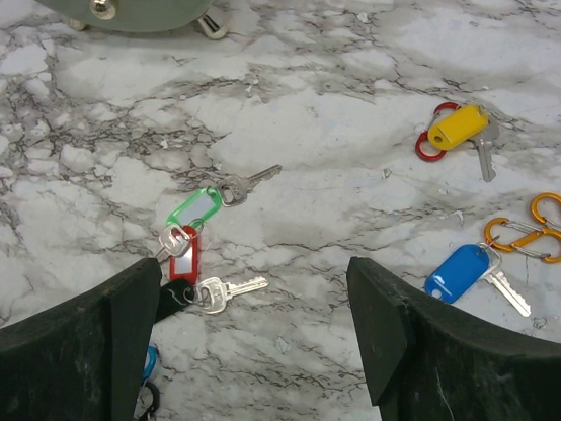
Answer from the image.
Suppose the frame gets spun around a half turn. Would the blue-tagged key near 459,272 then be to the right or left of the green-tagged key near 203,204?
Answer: Left
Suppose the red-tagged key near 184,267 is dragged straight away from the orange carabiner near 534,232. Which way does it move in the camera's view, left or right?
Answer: Left
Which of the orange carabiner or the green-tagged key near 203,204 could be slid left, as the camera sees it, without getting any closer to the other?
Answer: The green-tagged key
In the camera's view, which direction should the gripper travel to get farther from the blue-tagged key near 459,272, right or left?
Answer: Left
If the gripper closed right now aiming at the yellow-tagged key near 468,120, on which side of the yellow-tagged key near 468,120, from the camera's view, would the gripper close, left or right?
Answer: Left
